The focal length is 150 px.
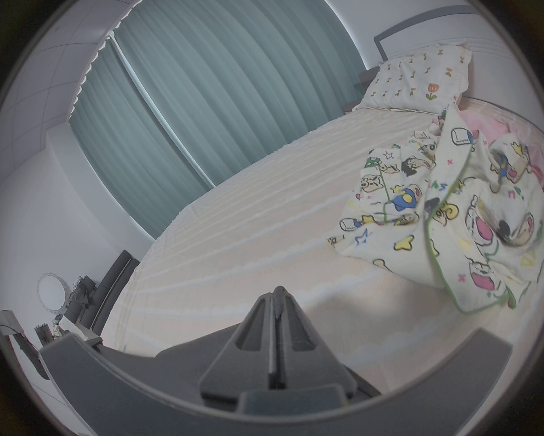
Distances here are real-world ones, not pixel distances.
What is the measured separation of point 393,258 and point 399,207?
63 millimetres

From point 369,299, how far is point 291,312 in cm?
10.4

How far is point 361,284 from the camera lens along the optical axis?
134mm

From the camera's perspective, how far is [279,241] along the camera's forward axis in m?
0.256

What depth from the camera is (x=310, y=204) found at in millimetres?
288

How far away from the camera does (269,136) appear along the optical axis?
1177mm

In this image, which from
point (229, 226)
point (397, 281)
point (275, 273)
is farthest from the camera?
point (229, 226)

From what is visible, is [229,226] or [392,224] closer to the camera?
[392,224]

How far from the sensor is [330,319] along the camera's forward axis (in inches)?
4.92

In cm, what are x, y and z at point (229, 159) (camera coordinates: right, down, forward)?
(-39.1, -55.1, 129.7)

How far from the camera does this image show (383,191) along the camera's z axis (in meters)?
0.186

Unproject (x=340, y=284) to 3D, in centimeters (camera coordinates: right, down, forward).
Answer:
(7.7, 7.4, 14.7)

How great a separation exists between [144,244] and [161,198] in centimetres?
98.8

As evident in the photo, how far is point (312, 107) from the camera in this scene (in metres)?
1.021

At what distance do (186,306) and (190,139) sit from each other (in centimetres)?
142.9

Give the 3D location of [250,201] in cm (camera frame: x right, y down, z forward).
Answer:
(-6.9, -5.2, 47.1)

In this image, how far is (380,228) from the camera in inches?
5.62

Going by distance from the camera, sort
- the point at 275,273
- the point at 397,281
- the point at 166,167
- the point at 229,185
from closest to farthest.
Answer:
1. the point at 397,281
2. the point at 275,273
3. the point at 229,185
4. the point at 166,167

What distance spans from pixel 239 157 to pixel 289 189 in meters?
1.076

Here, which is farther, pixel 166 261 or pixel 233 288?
pixel 166 261

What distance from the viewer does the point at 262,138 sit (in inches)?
46.67

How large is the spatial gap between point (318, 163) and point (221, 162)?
3.751 feet

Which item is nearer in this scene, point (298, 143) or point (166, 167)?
point (298, 143)
